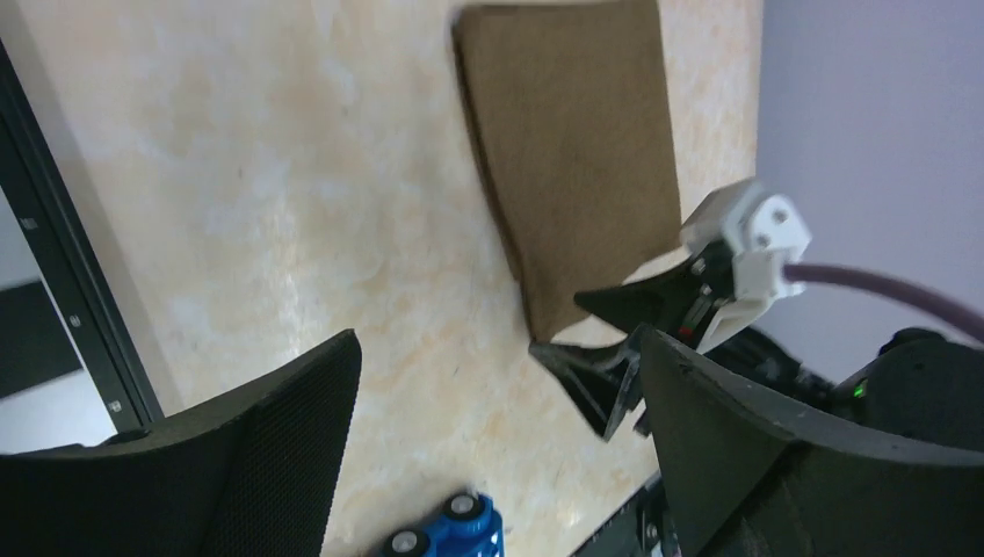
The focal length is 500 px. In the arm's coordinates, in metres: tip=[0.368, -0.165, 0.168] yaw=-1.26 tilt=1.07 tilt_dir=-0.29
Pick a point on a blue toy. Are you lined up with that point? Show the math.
Blue toy: pixel (462, 534)
Going straight down, the gripper lands at: (290, 303)
Error right in the image ≈ 0.103 m
Error up in the image ≈ -0.158 m
Image right, in the arm's axes = (cos(yaw), sin(yaw)) = (cos(-1.26), sin(-1.26)) = (0.306, -0.952)
Image up, in the arm's axes = (-sin(yaw), cos(yaw)) = (0.952, 0.306)
Move = error right · image right + error up · image up = 0.103 · (0.306, -0.952) + (-0.158) · (0.952, 0.306) = (-0.119, -0.146) m
Target = tip + move = (0.368, -0.165) + (-0.119, -0.146) = (0.249, -0.311) m
Distance to move = √((-0.119)² + (-0.146)²) = 0.188 m
Lined up (within 0.02 m)? 0.188 ≥ 0.02, so no
